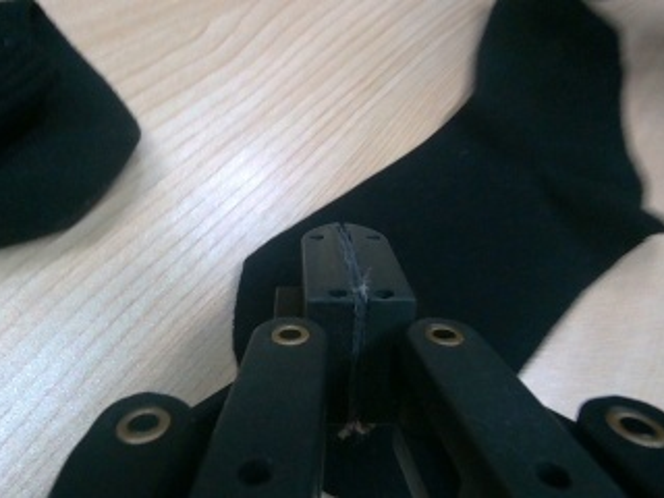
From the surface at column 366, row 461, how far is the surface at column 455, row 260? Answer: 3.2 inches
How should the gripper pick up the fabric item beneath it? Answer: Pinch a fold of fabric gently
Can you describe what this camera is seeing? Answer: A dark two-fingered gripper reaches in from the bottom of the view, with its jaws close together over a black sock. Another dark fabric item is partly visible at the upper left. Both lie on a pale wood-grain surface.
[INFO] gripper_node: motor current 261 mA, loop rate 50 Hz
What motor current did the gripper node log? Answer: The gripper node logged a motor current of 261 mA.
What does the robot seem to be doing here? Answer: It seems to be getting ready to pick up or arrange dark socks on a table.
